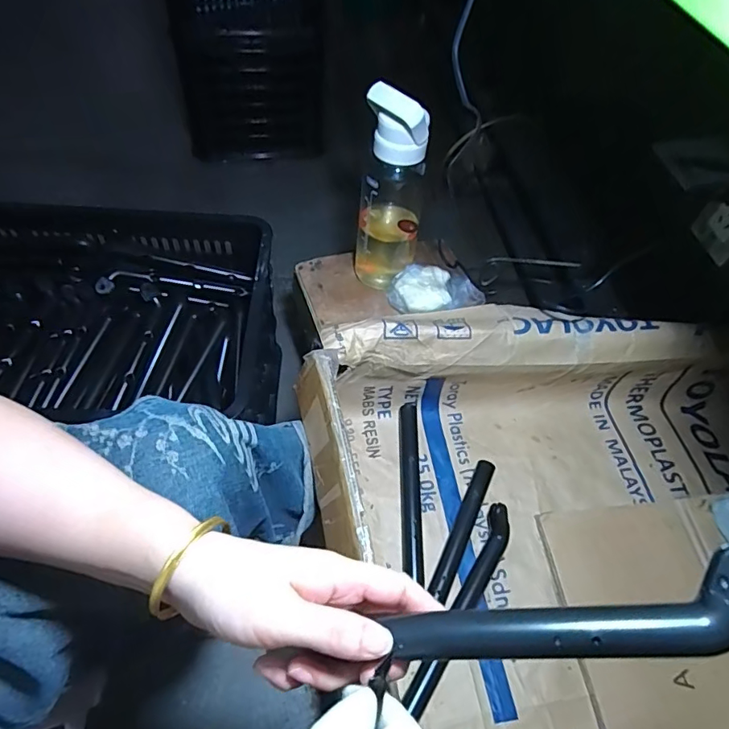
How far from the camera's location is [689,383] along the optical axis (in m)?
0.68

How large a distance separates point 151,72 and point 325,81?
15.83 inches

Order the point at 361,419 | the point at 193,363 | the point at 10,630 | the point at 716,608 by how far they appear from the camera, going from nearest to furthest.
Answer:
1. the point at 716,608
2. the point at 10,630
3. the point at 361,419
4. the point at 193,363

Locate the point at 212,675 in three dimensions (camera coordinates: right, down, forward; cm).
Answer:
(-20.3, 41.7, 66.6)

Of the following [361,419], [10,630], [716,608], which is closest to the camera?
[716,608]

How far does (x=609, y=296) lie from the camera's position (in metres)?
0.83

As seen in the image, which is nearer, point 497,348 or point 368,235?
point 497,348

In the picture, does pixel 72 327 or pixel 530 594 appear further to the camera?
pixel 72 327

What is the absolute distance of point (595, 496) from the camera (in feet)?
2.01

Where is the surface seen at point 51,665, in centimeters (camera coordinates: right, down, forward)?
(-23.1, 22.3, 36.6)

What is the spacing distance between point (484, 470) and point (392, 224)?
37.3 centimetres

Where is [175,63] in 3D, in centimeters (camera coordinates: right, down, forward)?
(-42.7, -67.8, 112.9)

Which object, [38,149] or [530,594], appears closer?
[530,594]

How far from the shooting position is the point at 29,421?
31.6cm

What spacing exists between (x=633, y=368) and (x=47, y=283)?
2.594 ft

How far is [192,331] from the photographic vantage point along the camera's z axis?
729 mm

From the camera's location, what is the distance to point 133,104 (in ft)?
4.05

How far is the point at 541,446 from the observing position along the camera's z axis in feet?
2.14

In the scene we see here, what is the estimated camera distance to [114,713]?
63.0cm

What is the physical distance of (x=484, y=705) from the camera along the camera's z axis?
486 millimetres

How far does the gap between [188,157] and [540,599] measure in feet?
4.25

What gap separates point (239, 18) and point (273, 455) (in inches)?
42.82

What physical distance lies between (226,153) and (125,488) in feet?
3.97
